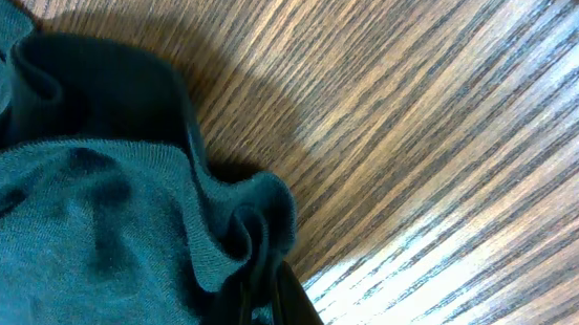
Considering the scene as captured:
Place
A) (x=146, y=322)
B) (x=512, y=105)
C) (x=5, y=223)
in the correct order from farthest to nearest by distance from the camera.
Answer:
(x=146, y=322) → (x=5, y=223) → (x=512, y=105)

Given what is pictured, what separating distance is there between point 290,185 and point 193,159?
0.024 meters

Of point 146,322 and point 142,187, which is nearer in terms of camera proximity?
point 142,187

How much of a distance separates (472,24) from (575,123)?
27mm

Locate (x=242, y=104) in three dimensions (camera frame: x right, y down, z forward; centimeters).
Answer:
(-1.1, -1.4, 7.9)

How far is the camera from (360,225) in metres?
0.085

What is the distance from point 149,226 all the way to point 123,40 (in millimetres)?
48

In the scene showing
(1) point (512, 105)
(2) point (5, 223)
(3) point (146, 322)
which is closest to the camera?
(1) point (512, 105)

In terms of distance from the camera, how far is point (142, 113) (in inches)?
3.25

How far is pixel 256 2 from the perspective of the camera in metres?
0.070

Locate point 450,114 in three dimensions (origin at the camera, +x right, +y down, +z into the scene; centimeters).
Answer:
(3.3, -1.0, 7.1)

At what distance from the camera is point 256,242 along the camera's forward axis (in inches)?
3.35

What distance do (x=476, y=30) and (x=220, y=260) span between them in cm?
7.2

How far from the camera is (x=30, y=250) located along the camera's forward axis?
9.5cm

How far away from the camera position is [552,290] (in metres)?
0.081

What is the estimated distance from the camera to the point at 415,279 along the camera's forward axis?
0.287ft

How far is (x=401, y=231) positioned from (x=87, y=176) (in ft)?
0.262

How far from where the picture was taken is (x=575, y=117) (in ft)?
0.218

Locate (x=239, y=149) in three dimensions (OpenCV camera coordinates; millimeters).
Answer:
(-12, -3, 84)

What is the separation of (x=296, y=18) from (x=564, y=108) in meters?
0.054

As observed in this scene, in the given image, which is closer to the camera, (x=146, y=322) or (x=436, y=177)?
(x=436, y=177)

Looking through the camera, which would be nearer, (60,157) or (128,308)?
(60,157)

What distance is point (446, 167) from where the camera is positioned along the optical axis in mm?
75
